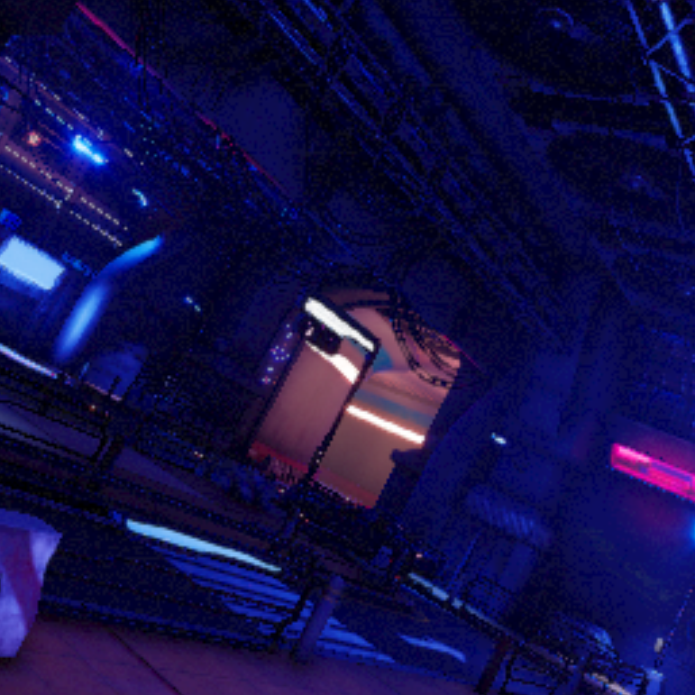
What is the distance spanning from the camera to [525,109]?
67.5ft

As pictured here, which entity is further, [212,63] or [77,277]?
[77,277]

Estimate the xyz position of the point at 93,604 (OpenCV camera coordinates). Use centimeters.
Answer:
(-245, 245, 831)

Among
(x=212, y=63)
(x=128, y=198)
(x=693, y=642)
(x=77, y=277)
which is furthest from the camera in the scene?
(x=128, y=198)

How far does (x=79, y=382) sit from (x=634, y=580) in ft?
81.6

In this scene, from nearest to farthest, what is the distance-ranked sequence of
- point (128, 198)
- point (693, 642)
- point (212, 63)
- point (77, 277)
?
1. point (212, 63)
2. point (693, 642)
3. point (77, 277)
4. point (128, 198)

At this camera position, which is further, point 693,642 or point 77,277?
point 77,277

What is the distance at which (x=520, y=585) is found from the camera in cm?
3062

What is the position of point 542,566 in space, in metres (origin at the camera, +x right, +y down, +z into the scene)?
(6.98, 7.84, 31.71)

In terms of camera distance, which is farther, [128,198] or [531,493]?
[128,198]

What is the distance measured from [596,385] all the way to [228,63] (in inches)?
708

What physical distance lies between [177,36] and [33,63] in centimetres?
1645

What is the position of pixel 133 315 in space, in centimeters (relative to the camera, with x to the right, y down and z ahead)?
(-1102, -173, 4412)

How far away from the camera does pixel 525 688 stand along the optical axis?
1970 centimetres

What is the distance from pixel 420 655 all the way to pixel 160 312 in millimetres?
31872

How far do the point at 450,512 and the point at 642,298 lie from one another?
10.5 m

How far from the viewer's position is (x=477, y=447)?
33.6m

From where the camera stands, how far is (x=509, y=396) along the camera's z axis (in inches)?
1387

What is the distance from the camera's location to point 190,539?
48.7 feet

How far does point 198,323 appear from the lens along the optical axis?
156 feet

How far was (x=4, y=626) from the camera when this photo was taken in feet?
19.4

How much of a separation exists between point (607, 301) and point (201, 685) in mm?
26454

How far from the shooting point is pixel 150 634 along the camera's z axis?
27.4 feet
